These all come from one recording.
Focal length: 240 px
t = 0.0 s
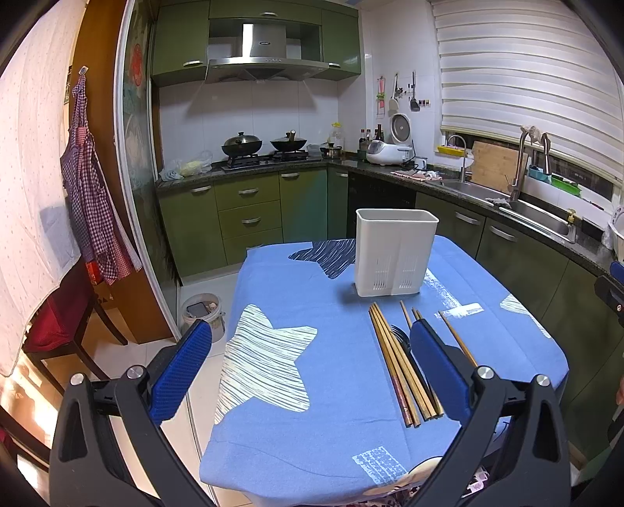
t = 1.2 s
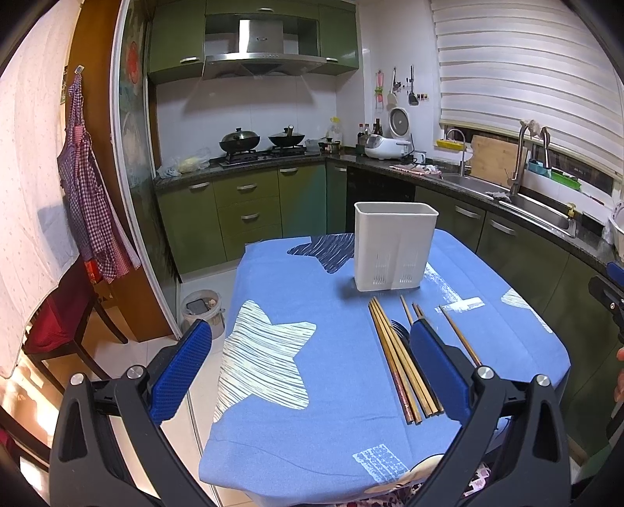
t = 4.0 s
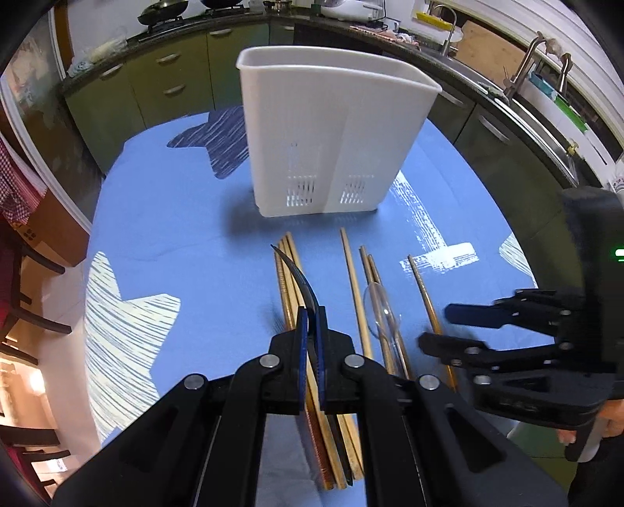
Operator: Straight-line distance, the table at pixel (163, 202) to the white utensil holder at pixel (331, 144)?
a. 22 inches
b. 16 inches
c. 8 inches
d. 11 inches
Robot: c
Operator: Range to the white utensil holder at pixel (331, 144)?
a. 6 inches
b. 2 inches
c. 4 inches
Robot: a
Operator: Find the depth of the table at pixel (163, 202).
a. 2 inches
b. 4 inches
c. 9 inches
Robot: c
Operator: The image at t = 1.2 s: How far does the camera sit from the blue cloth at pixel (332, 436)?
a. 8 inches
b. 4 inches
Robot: a
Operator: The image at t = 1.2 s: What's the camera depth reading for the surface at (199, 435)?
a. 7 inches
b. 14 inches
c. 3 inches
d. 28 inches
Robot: d
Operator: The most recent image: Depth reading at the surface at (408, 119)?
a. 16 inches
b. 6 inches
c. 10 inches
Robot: b
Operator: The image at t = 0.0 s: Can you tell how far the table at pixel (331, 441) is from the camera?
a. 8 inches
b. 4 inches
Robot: a
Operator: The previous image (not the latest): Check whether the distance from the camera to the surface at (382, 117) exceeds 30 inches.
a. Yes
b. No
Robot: a
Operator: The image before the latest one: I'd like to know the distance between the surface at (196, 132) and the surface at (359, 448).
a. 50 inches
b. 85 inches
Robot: b
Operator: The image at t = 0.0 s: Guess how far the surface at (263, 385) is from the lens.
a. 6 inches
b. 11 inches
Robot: b
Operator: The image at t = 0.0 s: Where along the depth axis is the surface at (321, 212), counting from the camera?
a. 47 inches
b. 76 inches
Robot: b
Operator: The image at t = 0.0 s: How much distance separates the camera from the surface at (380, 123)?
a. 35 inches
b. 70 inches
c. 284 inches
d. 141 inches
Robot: b
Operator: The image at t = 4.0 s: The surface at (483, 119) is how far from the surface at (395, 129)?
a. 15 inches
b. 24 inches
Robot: b
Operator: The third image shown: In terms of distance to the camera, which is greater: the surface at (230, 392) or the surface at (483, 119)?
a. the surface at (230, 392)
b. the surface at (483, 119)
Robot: b
